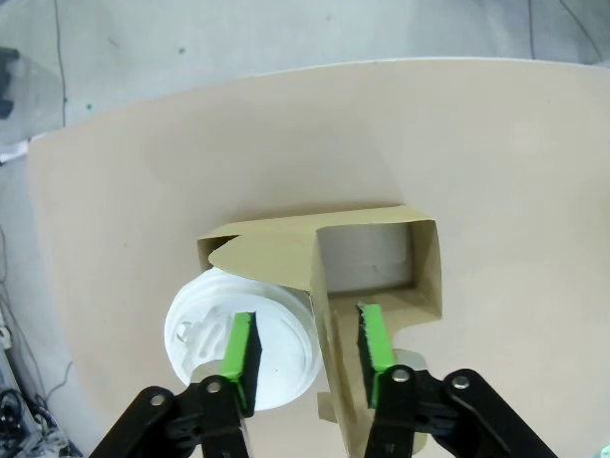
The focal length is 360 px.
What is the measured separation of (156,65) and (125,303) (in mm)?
1040

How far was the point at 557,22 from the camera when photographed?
3.271ft

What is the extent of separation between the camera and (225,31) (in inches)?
42.72

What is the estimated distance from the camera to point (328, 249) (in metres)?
0.356

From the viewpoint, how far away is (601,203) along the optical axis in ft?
1.126

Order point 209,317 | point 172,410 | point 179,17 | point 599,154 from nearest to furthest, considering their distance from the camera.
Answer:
point 172,410 → point 209,317 → point 599,154 → point 179,17

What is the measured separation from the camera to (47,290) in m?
1.291

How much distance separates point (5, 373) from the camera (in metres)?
1.233

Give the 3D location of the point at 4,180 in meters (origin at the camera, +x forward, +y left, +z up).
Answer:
(1.242, 1.367, 0.231)

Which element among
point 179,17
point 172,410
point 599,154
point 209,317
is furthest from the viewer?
point 179,17

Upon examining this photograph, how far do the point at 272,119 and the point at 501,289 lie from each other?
30.4cm

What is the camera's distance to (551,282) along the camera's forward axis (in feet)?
1.173

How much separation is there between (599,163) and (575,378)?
11.40 inches

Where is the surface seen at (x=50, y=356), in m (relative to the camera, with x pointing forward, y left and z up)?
(1.339, 1.195, -0.589)

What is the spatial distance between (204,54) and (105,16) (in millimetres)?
494

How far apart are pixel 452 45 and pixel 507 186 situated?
3.109 ft

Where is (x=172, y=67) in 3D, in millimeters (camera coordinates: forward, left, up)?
(1111, 455, 556)

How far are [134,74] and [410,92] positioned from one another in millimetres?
1135

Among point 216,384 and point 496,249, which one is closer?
point 216,384

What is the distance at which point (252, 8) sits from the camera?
3.509 ft

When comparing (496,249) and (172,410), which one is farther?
(496,249)

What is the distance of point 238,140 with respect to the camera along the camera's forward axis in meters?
0.345

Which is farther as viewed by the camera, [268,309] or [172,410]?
[268,309]
